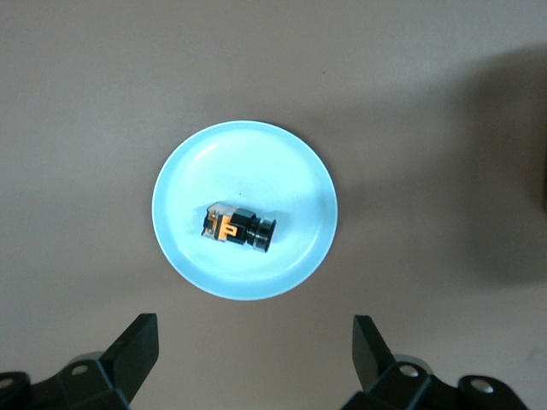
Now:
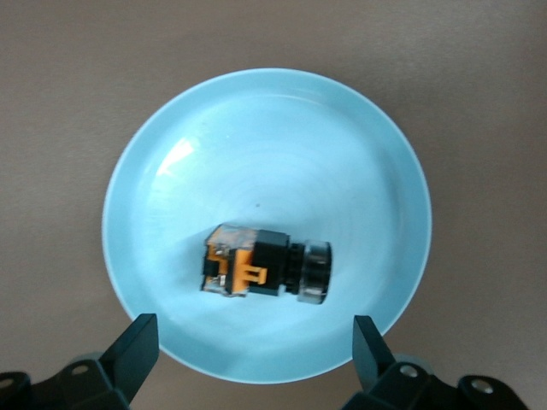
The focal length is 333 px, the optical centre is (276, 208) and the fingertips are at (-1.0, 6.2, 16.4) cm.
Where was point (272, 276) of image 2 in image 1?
[239, 232]
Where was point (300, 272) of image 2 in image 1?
[255, 232]
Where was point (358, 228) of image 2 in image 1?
[297, 214]
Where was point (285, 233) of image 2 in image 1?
[253, 212]
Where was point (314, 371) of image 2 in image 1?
[259, 293]
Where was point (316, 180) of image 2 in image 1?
[276, 184]
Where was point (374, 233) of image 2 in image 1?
[306, 219]
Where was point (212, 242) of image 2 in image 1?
[210, 209]
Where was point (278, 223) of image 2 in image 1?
[250, 206]
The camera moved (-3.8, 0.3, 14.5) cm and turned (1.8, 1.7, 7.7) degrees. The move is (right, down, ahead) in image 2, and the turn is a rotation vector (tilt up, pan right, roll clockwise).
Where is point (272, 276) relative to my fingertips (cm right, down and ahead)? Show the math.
In image 1: (239, 232)
Lens distortion: small
Corrected for the turn = (239, 232) rotated by (-1.8, -1.7, -7.7) degrees = (233, 248)
Disparity in x = 233 − 272 = -39 px
Pixels from centre = 233 − 276 = -43 px
Depth = (focal length × move right − pixels from centre × move ahead) ÷ disparity = (333 × (-3.8) − (-43) × 14.5) ÷ (-39) = (-1265.4 − (-623.5)) ÷ (-39) = -641.9 ÷ (-39) = 16.5 cm
Right of the camera = (x − centre x) × depth ÷ focal length = (272 − 276) × 16.5 ÷ 333 = -0.2 cm
Down from the camera = (y − centre y) × depth ÷ focal length = (276 − 208) × 16.5 ÷ 333 = 3.4 cm
Offset = (right, down, depth) − fingertips = (-0.2, 3.4, 16.5) − (-1.0, 6.2, 16.4) = (0.8, -2.8, 0.1) cm
Would the fingertips close on that exact spot? no
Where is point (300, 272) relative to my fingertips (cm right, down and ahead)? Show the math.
In image 1: (255, 232)
Lens distortion: small
Corrected for the turn = (255, 232) rotated by (-1.8, -1.7, -7.7) degrees = (249, 246)
Disparity in x = 249 − 300 = -51 px
Pixels from centre = 249 − 276 = -27 px
Depth = (focal length × move right − pixels from centre × move ahead) ÷ disparity = (333 × (-3.8) − (-27) × 14.5) ÷ (-51) = (-1265.4 − (-391.5)) ÷ (-51) = -873.9 ÷ (-51) = 17.1 cm
Right of the camera = (x − centre x) × depth ÷ focal length = (300 − 276) × 17.1 ÷ 333 = 1.2 cm
Down from the camera = (y − centre y) × depth ÷ focal length = (272 − 208) × 17.1 ÷ 333 = 3.3 cm
Offset = (right, down, depth) − fingertips = (1.2, 3.3, 17.1) − (-1.0, 6.2, 16.4) = (2.2, -2.9, 0.7) cm
Would the fingertips close on that exact spot? no
